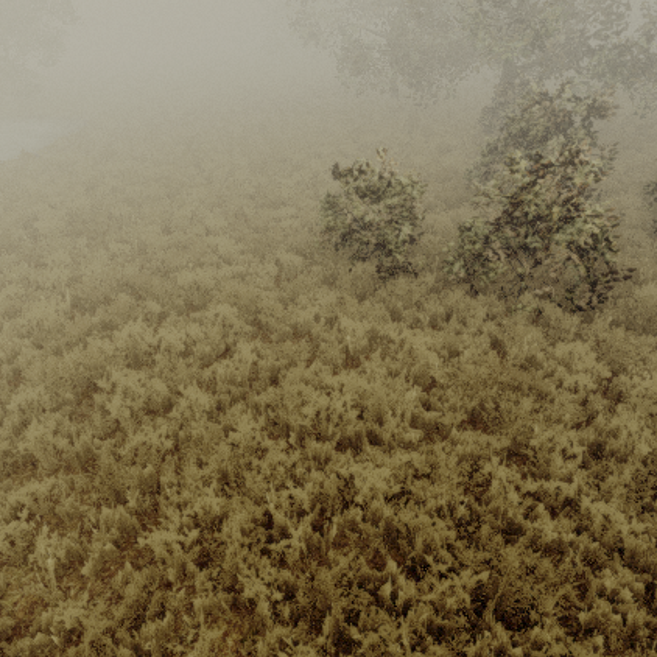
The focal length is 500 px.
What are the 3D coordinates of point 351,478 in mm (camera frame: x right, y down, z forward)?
(232, 1687, 6035)

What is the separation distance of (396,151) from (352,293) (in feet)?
32.1

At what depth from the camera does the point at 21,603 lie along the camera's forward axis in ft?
15.9

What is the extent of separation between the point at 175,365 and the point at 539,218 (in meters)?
6.21

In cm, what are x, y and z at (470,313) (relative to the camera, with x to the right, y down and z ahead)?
(232, -30, 847)

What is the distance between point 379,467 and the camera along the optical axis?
590cm

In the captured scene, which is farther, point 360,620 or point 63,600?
point 63,600

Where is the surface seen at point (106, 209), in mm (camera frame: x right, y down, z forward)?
(-6103, -3289, 12925)

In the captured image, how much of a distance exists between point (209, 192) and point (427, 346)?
27.4 ft

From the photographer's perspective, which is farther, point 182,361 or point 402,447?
point 182,361

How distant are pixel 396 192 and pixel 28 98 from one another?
112 ft

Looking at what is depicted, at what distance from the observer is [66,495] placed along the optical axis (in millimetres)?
5840

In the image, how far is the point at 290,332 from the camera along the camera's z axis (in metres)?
8.31

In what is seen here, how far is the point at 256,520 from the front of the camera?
5.38 m

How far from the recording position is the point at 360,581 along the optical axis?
5091 mm

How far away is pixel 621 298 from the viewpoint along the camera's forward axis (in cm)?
908

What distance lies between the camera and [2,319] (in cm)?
838

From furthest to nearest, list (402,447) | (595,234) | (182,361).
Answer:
(595,234), (182,361), (402,447)

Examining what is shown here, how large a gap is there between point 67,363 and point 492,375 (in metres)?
5.82

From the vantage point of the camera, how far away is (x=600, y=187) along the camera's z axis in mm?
13251

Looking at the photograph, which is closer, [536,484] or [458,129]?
[536,484]

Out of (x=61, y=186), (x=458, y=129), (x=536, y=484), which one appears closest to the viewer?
(x=536, y=484)

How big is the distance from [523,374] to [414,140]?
46.2 ft
